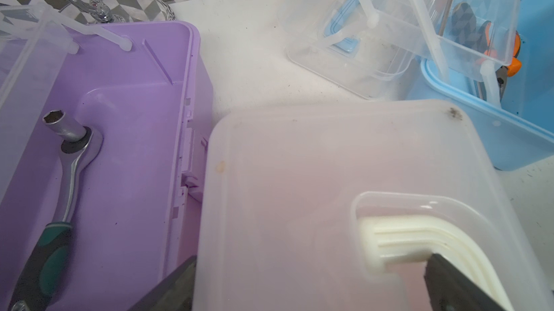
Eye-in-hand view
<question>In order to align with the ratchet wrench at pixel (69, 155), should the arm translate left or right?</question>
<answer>left</answer>
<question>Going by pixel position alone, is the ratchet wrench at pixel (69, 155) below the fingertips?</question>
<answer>no</answer>
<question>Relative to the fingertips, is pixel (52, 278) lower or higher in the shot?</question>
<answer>lower</answer>
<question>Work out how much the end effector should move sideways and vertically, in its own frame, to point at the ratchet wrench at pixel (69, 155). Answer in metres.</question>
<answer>left: 0.22 metres, down: 0.03 metres</answer>
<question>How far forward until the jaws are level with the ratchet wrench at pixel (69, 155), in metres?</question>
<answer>0.12 metres</answer>
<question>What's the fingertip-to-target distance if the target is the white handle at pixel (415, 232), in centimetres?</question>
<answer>5 centimetres</answer>
